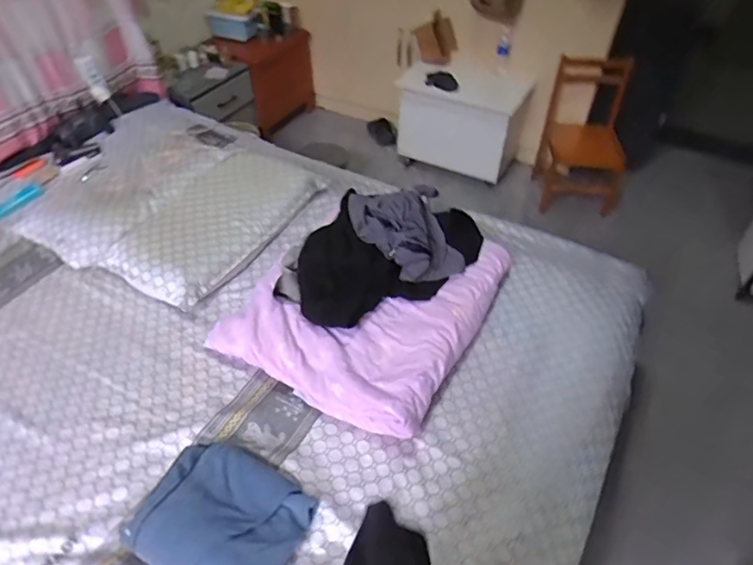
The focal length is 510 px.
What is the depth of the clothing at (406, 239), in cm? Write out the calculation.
Edge pixels: (348, 197), (464, 269)
Physical size ≈ 38.8 cm
Apparent size = √((464 − 348)² + (269 − 197)²) = 137 px
Distance from the camera = focal length × physical size ÷ apparent size = 510 × 38.8 ÷ 137 = 144.4 cm
